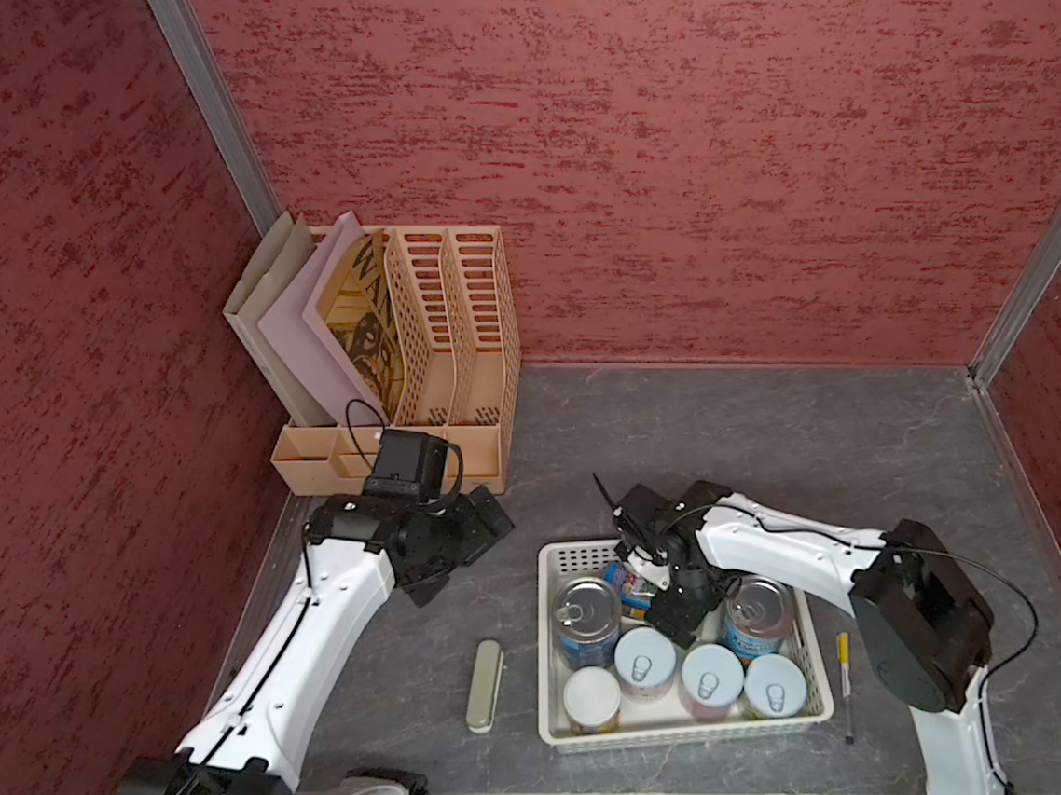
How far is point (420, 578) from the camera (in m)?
0.758
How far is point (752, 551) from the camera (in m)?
0.617
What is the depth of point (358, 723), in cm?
85.0
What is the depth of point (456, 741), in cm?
82.8
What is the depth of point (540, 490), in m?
1.068
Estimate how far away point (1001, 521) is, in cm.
103.9
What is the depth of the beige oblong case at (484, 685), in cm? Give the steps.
True size ≈ 11.2 cm
Opposite edges: (484, 637), (484, 733)
Size in the image = 733 − 637 = 96 px
Focal length ≈ 680 px
Distance from the camera = focal length × true size ÷ size in the image = 680 × 11.2 ÷ 96 = 79.3 cm
